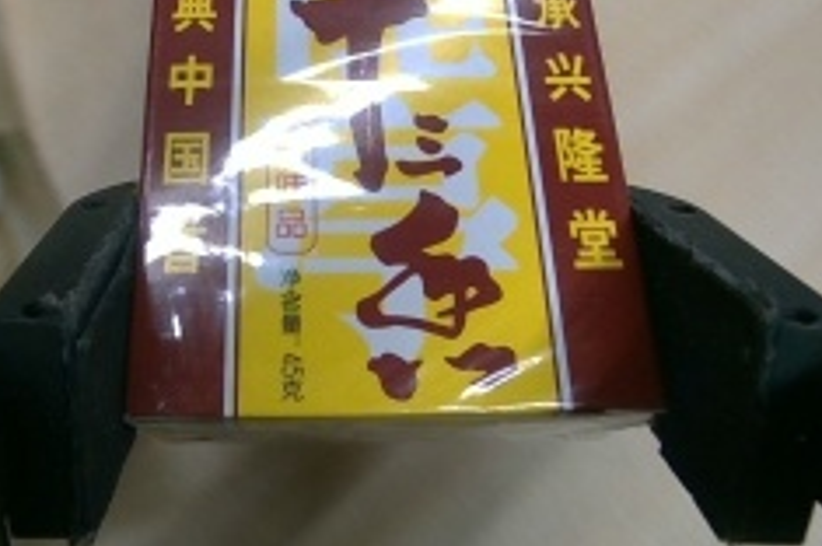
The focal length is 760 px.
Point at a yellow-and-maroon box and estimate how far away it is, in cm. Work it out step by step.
Pixel: (390, 267)
Edge pixels: (148, 96), (606, 96)
Apparent size = 606 - 148 = 458 px
Real size ≈ 5.1 cm
Distance = focal length · real size / apparent size = 760 · 5.1 / 458 = 8.5 cm
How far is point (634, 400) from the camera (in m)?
0.073
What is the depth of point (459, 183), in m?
0.081
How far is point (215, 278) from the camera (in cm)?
7.7
